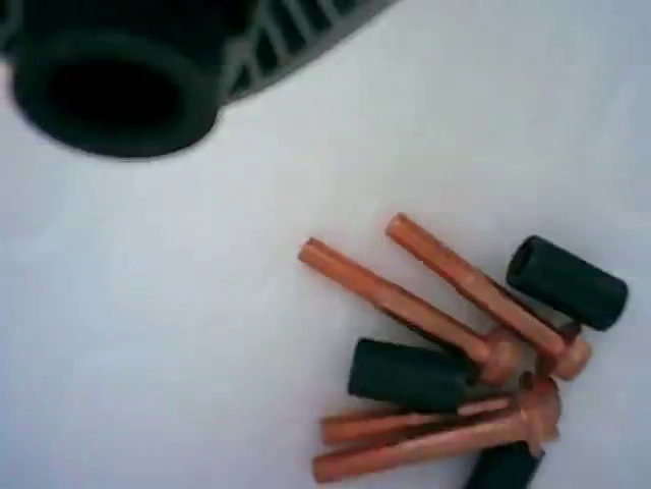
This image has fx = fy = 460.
the spot at pixel x=396, y=170 camera depth (inches) = 10
the spot at pixel x=401, y=174 z-depth (inches) = 10
d(the spot at pixel x=396, y=170, the spot at pixel x=649, y=277) (inches) = 6
the spot at pixel x=649, y=277 distance from lens (inches) = 10
